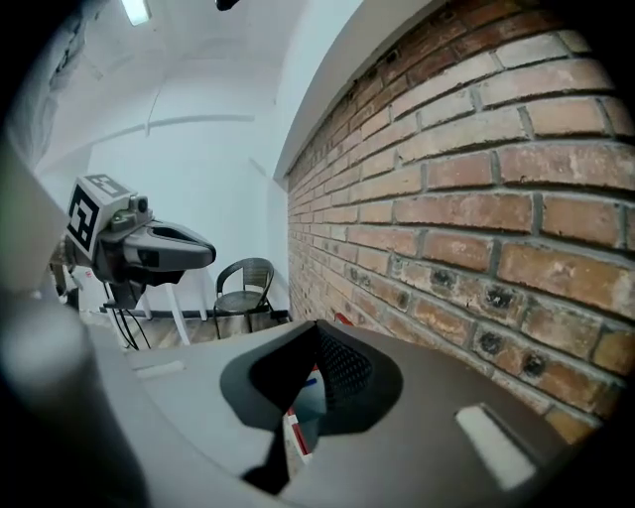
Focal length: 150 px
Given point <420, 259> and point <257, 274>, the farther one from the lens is point <257, 274>.
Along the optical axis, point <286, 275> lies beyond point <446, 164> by 51.9 in.
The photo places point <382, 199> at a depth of 12.7 in.
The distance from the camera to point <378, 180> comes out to 12.8 in.
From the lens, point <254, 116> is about 46.9 in away.
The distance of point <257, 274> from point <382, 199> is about 50.8 in.
